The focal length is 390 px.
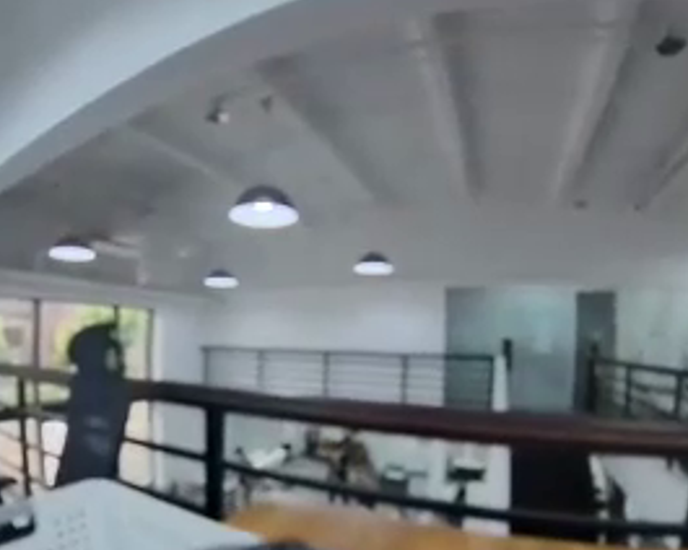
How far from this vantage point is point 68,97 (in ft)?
5.348

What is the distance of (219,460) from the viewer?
108.4cm

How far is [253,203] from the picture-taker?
3.155m

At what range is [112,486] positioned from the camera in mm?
339

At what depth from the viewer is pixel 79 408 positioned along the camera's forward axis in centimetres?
104.1

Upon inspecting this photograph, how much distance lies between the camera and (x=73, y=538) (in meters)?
0.283

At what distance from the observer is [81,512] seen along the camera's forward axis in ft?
0.997

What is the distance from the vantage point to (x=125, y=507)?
0.325 m
